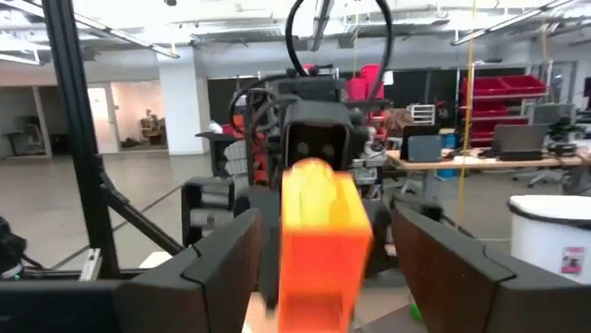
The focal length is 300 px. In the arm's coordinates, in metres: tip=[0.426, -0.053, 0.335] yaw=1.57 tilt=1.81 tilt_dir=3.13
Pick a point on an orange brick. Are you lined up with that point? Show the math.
Orange brick: at (318, 245)
Going straight down, the gripper lands at: (326, 229)
Error right in the picture ~ -0.003 m
Error up in the picture ~ -0.001 m
Picture right, in the arm's axes = (cos(yaw), sin(yaw)) = (cos(1.57), sin(1.57)) = (0.001, 1.000)
Picture up, in the arm's axes = (-sin(yaw), cos(yaw)) = (-1.000, 0.001)
Move = error right * picture right + error up * picture up = -0.003 * (0.001, 1.000) + (-0.001) * (-1.000, 0.001) = (0.001, -0.003) m
Goal = tip + move = (0.426, -0.053) + (0.001, -0.003) = (0.427, -0.056) m
Length of the move = sqrt(0.001**2 + (-0.003)**2) = 0.003 m
Lined up (within 0.02 m)? 0.003 < 0.02, so yes
